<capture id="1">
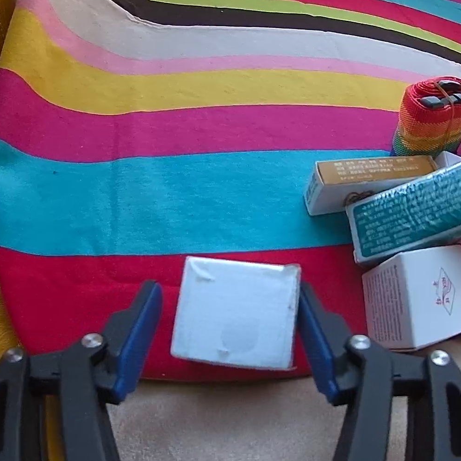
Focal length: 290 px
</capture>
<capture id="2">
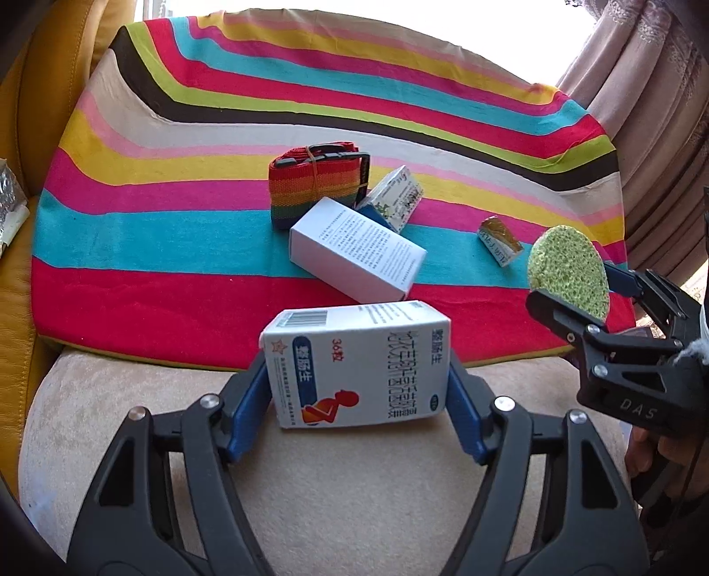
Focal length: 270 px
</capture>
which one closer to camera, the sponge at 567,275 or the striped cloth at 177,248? sponge
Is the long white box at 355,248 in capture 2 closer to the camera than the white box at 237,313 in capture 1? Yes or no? no
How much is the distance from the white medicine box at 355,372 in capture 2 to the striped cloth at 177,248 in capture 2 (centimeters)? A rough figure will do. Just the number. 17
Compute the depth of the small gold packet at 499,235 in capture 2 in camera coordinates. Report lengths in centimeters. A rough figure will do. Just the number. 24
